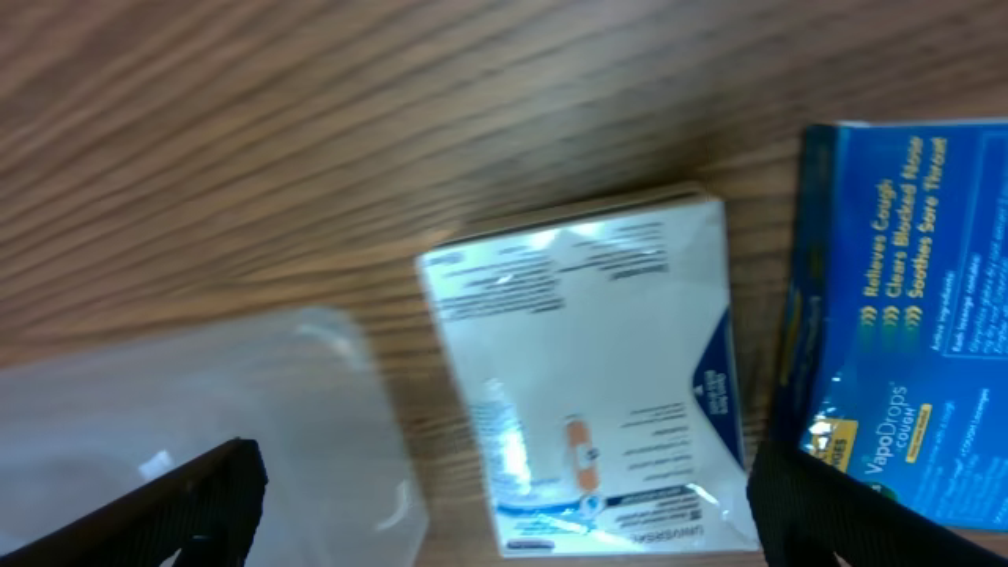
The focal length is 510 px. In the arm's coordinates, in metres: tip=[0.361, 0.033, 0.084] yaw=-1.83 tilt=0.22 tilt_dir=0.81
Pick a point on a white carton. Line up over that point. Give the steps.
White carton: at (578, 290)
Going straight down, the gripper lands at: (535, 350)
Gap right in the picture ≈ 0.012 m
Gap up in the picture ≈ 0.018 m
Picture right, in the arm's axes = (cos(yaw), sin(yaw)) = (cos(-1.83), sin(-1.83)) = (-0.256, -0.967)
Picture up, in the arm's axes = (-sin(yaw), cos(yaw)) = (0.967, -0.256)
Move = gap right · picture right + gap up · picture up = 0.012 · (-0.256, -0.967) + 0.018 · (0.967, -0.256) = (0.014, -0.016) m
Target = tip + move = (0.361, 0.033) + (0.014, -0.016) = (0.375, 0.017) m
Length of the move = √(0.014² + (-0.016)²) = 0.021 m
Lined up already (within 0.02 m)? 0.021 ≥ 0.02, so no
